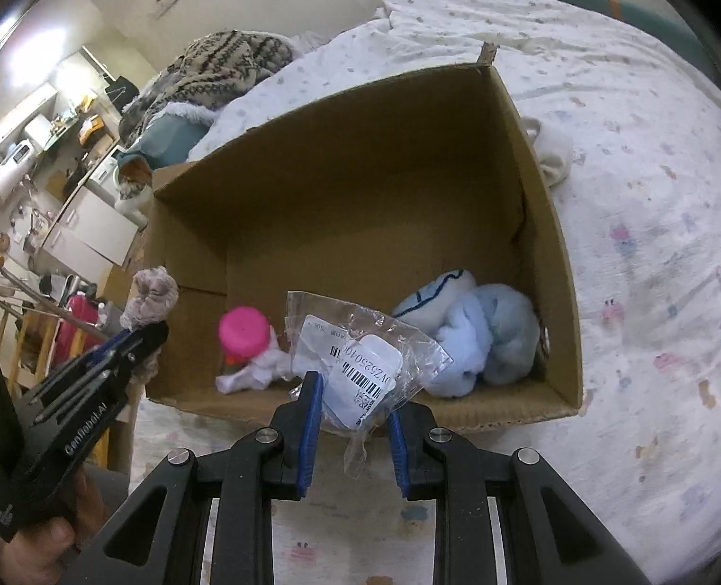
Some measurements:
does the spot at pixel column 485, row 121 sit closer to the lens than the spot at pixel column 311, row 64 does
Answer yes or no.
Yes

Depth estimate for the spot at pixel column 421, row 460, please. I need it in cm. Say it as you would aloud.
Seven centimetres

depth check: the spot at pixel column 407, row 504 beyond the spot at pixel column 398, row 240? Answer yes or no.
No

